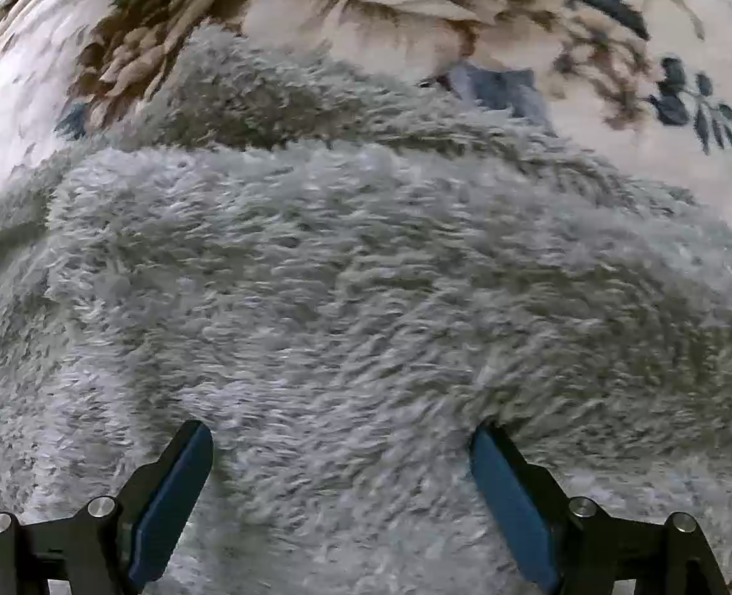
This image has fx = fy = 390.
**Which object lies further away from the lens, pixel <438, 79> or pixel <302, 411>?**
pixel <438, 79>

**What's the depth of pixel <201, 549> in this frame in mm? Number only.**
109

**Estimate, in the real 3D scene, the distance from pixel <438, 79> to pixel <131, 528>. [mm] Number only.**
173

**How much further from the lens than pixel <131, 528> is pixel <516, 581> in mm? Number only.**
41

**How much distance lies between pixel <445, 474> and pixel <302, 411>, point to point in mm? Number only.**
49

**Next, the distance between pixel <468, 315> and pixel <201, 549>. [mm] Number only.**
123

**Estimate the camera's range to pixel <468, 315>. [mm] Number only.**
112

